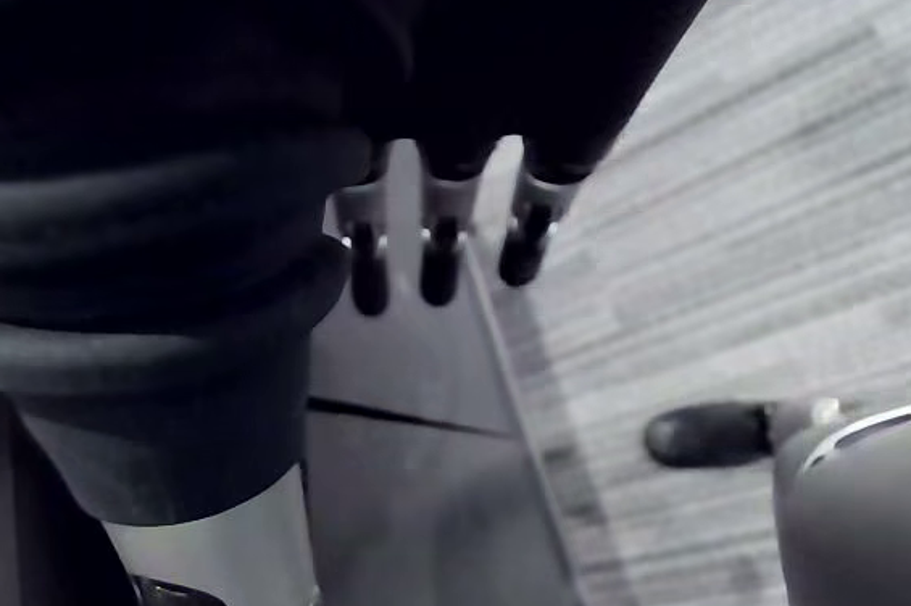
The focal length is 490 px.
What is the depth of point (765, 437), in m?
0.493
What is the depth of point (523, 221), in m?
0.151
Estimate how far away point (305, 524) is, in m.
0.094
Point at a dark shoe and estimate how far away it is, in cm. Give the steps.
Position in the image: (719, 432)
Endpoints: (705, 405), (710, 466)
Size in pixels = sqrt((710 - 705)^2 + (466 - 405)^2) = 61 px
Physical size: about 6.4 cm
Depth = focal length * physical size / size in pixels = 490 * 6.4 / 61 = 51.4 cm
